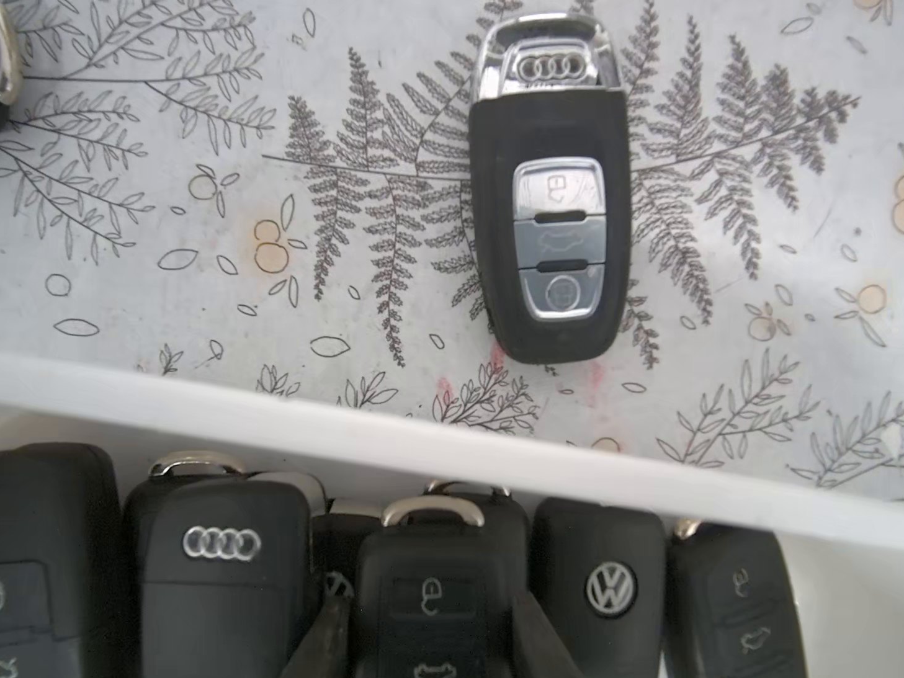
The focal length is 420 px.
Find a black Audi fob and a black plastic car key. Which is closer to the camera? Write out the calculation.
Black Audi fob: pixel (556, 220), depth ≈ 10.1 cm
Black plastic car key: pixel (432, 618), depth ≈ 8.0 cm
Depths: 8.0 < 10.1
Closer to the camera: black plastic car key
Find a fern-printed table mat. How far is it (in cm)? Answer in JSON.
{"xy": [143, 226], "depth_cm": 11.1}
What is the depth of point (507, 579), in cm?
8.3
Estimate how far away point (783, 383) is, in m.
0.122
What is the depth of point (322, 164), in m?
0.112
